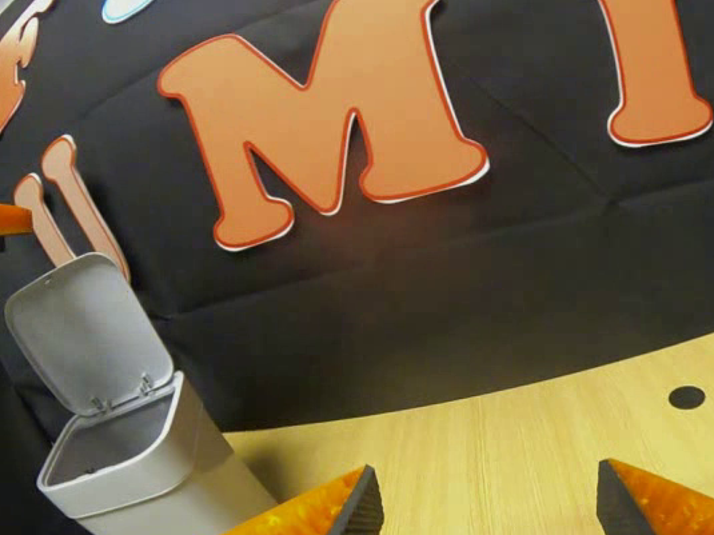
camera distance: the spot at pixel [336, 88] less than the spot at pixel [216, 179]?
[A] Yes [B] No
[A] Yes
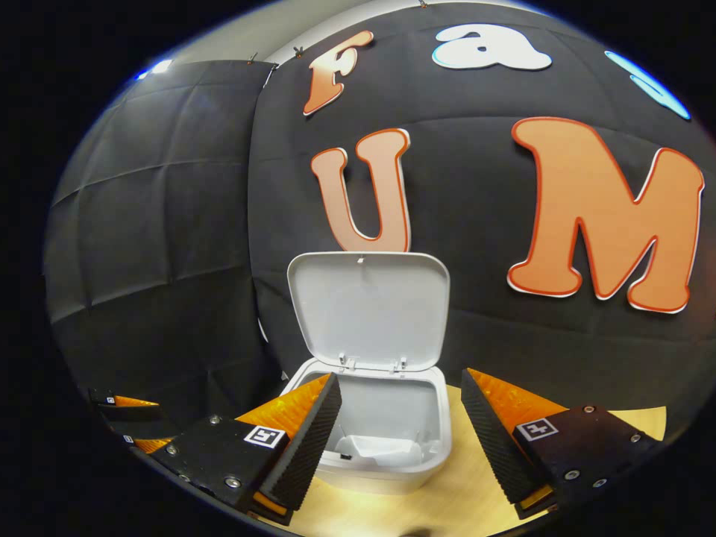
camera distance: the spot at pixel [360, 315] less than the spot at pixel [253, 340]?
[A] Yes [B] No
[A] Yes
